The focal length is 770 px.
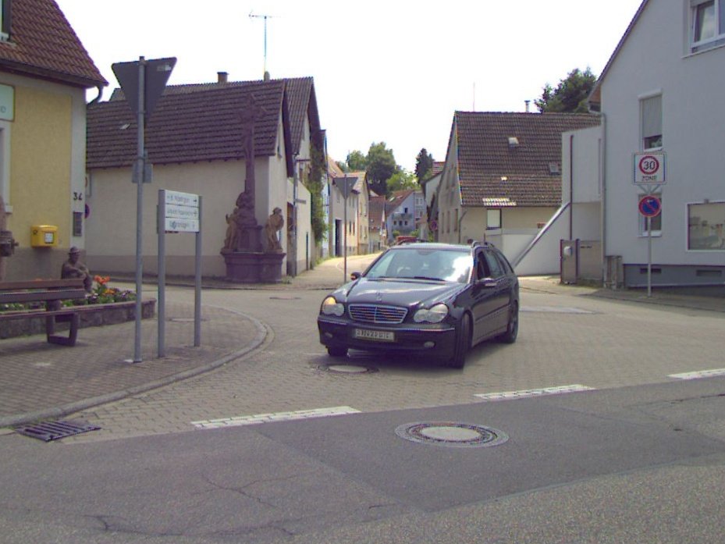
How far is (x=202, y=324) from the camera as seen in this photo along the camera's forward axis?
37.0 feet

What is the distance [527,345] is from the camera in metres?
10.7

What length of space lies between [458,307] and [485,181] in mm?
37533

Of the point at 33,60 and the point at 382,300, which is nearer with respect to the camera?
the point at 382,300

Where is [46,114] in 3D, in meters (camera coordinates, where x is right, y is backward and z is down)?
(-6.93, -16.08, -3.32)

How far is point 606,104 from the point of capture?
27.0m

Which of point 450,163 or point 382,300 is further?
point 450,163

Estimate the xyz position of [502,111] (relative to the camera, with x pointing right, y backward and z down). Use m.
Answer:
(8.70, -49.33, -9.78)

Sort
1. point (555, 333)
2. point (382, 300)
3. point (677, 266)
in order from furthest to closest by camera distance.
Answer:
point (677, 266) → point (555, 333) → point (382, 300)

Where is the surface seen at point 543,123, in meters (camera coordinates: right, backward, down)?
(11.14, -49.07, -8.92)

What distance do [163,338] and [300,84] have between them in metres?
37.3

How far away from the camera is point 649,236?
2539 cm

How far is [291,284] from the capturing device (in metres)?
22.2

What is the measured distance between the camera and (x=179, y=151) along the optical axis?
25.9 m

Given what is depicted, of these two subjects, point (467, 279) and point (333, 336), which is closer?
point (333, 336)

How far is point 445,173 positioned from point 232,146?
2695 centimetres

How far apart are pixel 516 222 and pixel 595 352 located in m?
27.7

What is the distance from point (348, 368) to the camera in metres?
8.52

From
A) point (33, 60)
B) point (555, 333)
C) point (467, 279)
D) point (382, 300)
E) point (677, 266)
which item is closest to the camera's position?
point (382, 300)

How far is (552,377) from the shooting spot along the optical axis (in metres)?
8.62

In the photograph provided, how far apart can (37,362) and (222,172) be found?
1831 centimetres

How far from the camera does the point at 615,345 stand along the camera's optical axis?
36.5 ft

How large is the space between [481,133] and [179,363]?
42354 mm
